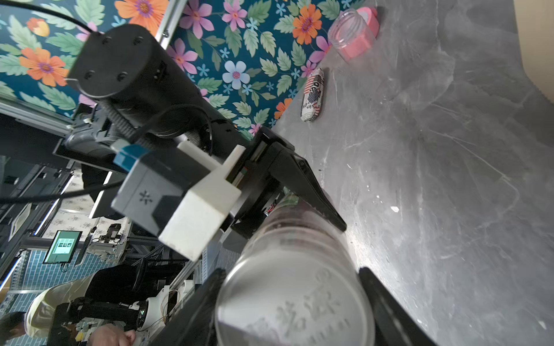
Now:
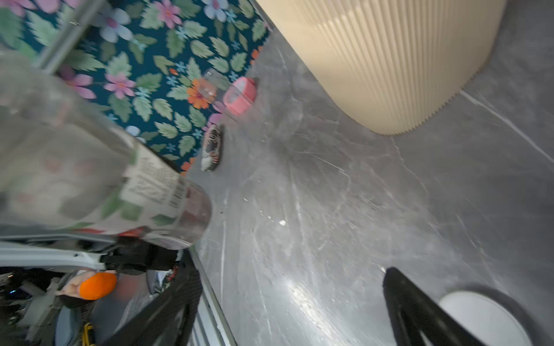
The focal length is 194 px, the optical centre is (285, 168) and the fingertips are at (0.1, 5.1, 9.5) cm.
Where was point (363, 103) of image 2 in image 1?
out of view
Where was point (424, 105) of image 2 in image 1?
out of view
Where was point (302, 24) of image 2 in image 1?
out of view
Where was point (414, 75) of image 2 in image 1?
out of view
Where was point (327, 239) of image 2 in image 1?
[458, 253]
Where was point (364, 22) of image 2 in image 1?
out of view
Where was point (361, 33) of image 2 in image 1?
out of view
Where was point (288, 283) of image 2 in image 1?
[393, 272]
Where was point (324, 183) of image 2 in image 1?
[469, 185]
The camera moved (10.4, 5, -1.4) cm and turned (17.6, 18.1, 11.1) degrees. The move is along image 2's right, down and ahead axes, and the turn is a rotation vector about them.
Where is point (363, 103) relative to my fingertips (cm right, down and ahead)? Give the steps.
Match in image 1: out of view, so can't triangulate
Estimated depth ≈ 25.5 cm
Right of the camera ≈ 10.1 cm
Down from the camera ≈ -7.9 cm
From the fingertips = (right, down, depth) - fingertips = (10.1, -7.9, 25.5) - (0.1, 5.1, 9.5) = (10.0, -13.0, 16.0) cm
Would the fingertips close on that exact spot? no
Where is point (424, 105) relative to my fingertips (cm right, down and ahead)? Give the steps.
Match in image 1: out of view, so can't triangulate
Estimated depth ≈ 25.1 cm
Right of the camera ≈ 17.9 cm
Down from the camera ≈ -7.6 cm
From the fingertips = (right, down, depth) - fingertips = (17.9, -7.6, 25.1) - (0.1, 5.1, 9.5) = (17.8, -12.7, 15.6) cm
Would the fingertips close on that exact spot? no
